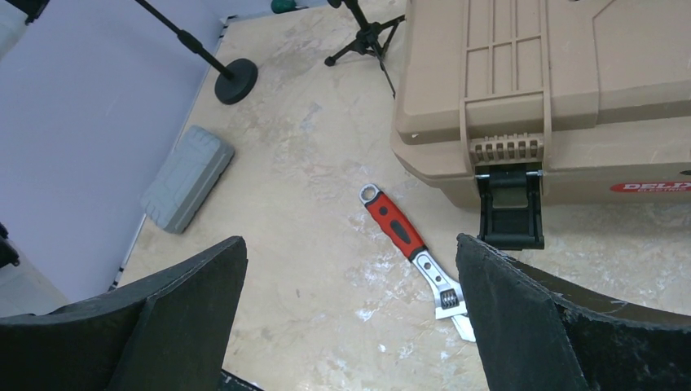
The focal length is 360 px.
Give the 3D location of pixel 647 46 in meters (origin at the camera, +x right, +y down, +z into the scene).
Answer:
(0.185, -0.096, 0.218)

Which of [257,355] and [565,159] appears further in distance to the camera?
[257,355]

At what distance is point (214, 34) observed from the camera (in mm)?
913

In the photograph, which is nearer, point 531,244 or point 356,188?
point 531,244

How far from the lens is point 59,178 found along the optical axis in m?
0.662

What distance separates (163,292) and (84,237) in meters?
0.800

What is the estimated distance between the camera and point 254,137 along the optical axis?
0.681m

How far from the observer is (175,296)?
0.285 ft

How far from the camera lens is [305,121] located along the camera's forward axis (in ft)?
2.085

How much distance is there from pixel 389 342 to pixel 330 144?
1.054ft

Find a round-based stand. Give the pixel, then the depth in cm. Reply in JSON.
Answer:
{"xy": [237, 81], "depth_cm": 74.5}

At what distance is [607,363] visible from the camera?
6.3 centimetres

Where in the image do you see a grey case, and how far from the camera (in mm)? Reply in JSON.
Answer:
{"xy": [186, 178], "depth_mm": 659}

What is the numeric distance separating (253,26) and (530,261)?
30.20 inches

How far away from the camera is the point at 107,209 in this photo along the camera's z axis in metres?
0.740

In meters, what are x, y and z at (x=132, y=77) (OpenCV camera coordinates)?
(-0.470, -0.263, 0.750)

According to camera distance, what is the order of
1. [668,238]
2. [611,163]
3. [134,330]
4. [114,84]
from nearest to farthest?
1. [134,330]
2. [611,163]
3. [668,238]
4. [114,84]

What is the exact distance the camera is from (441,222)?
46.4cm

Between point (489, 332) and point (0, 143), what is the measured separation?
0.801 metres
